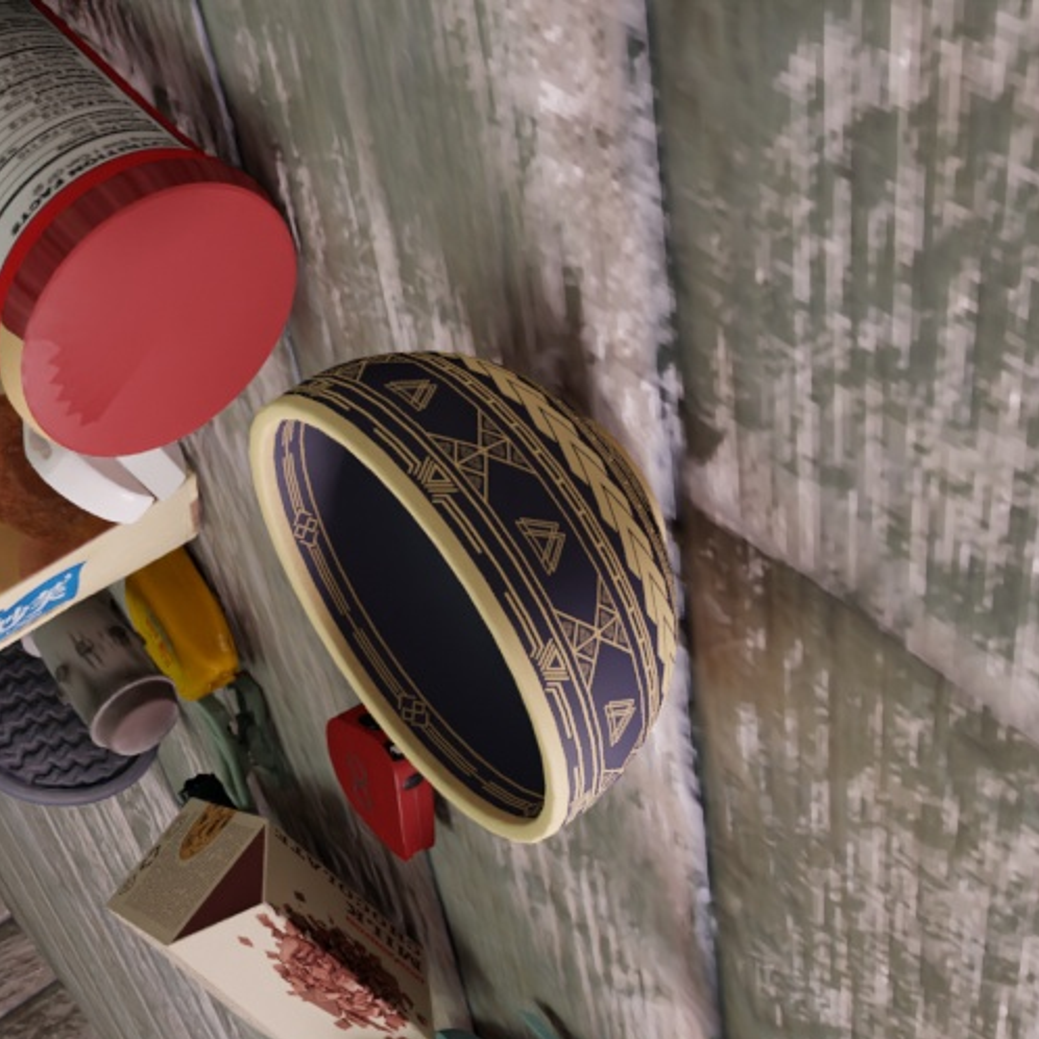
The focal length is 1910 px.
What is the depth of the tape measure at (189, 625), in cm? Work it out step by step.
Edges: (149, 564), (218, 690)
Physical size ≈ 6.1 cm
Size in the image = √((218 - 149)² + (690 - 564)²) = 144 px
Distance = focal length × physical size / size in the image = 1910 × 6.1 / 144 = 80.9 cm
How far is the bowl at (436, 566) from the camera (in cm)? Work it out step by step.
Edges: (312, 374), (597, 801)
Physical size ≈ 11.5 cm
Size in the image = √((597 - 312)² + (801 - 374)²) = 513 px
Distance = focal length × physical size / size in the image = 1910 × 11.5 / 513 = 42.8 cm
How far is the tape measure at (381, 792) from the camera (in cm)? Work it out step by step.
Edges: (328, 720), (433, 846)
Physical size ≈ 5.9 cm
Size in the image = √((433 - 328)² + (846 - 720)²) = 164 px
Distance = focal length × physical size / size in the image = 1910 × 5.9 / 164 = 68.7 cm
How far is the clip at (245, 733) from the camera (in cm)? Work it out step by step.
Edges: (226, 685), (268, 809)
Physical size ≈ 5.9 cm
Size in the image = √((268 - 226)² + (809 - 685)²) = 131 px
Distance = focal length × physical size / size in the image = 1910 × 5.9 / 131 = 86.0 cm
